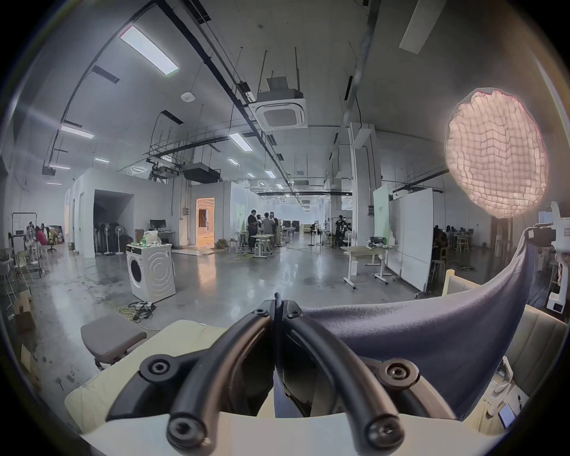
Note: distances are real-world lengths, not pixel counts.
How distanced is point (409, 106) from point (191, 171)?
8145mm

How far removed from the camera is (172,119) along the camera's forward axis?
4410mm

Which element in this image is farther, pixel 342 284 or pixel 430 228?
pixel 342 284

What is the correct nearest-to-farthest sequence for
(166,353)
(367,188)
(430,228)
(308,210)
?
(166,353)
(430,228)
(367,188)
(308,210)

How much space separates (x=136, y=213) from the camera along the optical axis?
15.401 feet

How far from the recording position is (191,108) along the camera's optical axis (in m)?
4.153

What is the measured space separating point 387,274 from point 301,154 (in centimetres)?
607.6

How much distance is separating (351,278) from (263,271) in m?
2.052

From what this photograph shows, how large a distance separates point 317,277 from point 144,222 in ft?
21.275

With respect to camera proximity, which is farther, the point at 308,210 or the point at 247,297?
the point at 308,210

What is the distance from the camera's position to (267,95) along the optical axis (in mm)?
2367

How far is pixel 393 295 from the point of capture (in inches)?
90.55

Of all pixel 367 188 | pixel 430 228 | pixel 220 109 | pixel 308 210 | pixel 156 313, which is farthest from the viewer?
pixel 308 210

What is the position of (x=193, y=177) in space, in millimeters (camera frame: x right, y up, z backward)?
(-3837, 2174, -6213)

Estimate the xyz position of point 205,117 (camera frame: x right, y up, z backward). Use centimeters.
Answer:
(-283.8, 398.9, -472.9)

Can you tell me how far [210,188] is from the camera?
680.3 centimetres

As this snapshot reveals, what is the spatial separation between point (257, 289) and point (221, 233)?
14.789ft

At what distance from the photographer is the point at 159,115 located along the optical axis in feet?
13.236

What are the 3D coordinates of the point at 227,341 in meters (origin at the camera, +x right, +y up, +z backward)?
(-0.026, -0.050, -0.062)

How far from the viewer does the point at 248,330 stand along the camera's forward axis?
71 mm

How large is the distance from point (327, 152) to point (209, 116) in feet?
16.842

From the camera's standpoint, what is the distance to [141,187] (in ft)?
16.162

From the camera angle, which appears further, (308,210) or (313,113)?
(308,210)
